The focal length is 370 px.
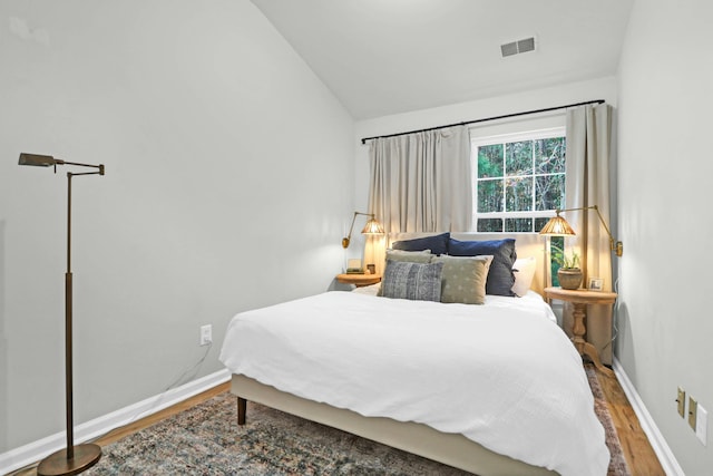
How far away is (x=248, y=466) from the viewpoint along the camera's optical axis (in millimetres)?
1718

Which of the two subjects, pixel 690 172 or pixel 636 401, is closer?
pixel 690 172

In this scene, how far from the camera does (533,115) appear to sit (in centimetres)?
345

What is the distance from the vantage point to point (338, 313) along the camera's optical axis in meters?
2.07

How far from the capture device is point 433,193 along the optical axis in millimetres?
3836

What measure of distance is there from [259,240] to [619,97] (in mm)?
3141

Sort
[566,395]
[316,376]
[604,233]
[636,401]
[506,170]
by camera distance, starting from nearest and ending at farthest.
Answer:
[566,395] → [316,376] → [636,401] → [604,233] → [506,170]

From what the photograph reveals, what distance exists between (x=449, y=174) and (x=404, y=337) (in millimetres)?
2505

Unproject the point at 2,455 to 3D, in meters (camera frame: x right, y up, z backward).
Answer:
(-1.60, -0.98, -1.67)

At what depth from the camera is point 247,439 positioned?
6.40 ft

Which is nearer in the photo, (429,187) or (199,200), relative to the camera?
(199,200)

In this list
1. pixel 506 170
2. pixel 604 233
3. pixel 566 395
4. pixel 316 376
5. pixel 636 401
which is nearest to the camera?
pixel 566 395

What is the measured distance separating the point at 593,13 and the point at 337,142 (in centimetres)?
247

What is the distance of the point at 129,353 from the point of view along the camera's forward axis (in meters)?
2.18

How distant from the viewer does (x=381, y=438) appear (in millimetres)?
1635

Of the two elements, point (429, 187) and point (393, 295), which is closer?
point (393, 295)

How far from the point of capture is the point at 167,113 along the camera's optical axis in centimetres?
239

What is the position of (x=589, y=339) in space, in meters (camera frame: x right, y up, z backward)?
(1.96, -0.85, -3.11)

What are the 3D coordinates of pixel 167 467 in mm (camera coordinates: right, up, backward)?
(-878, -1067, -1716)

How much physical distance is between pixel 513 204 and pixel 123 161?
10.7 ft

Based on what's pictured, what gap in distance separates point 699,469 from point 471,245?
196 cm

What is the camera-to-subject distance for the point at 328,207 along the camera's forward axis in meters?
3.98

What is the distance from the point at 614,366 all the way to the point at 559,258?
3.13 ft
